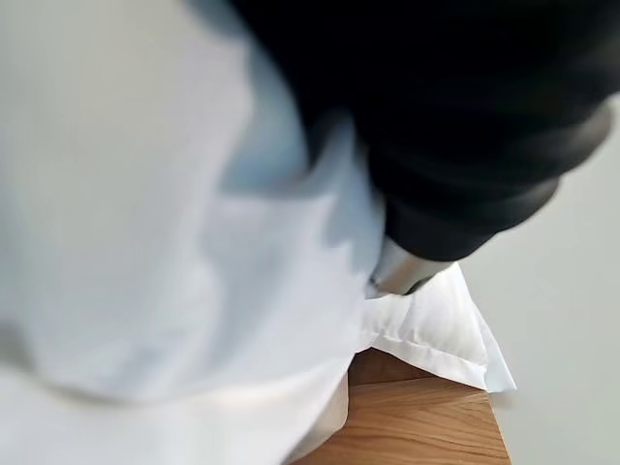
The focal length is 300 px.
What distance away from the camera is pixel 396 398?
1.452ft

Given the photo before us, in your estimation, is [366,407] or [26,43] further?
[366,407]

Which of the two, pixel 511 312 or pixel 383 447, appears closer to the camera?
pixel 383 447

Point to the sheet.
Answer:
(174, 242)

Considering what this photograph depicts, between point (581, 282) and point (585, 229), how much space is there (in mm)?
100

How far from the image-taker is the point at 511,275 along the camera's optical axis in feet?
1.67

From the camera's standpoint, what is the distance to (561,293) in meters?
0.47

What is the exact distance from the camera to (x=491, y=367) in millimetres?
436

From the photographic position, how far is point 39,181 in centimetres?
11.7

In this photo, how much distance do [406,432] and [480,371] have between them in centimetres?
13.3

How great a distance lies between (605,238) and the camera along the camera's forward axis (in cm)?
48.1

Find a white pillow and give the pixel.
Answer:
(437, 333)

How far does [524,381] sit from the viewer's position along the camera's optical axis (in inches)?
16.75

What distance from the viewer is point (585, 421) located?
14.91 inches

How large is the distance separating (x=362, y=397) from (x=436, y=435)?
0.352 feet

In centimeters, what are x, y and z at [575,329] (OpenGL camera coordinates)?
(37.3, -11.6, -43.5)

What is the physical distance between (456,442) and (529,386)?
13.1 cm

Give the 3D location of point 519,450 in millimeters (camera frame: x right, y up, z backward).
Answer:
(262, -261, -389)

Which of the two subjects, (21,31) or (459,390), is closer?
(21,31)
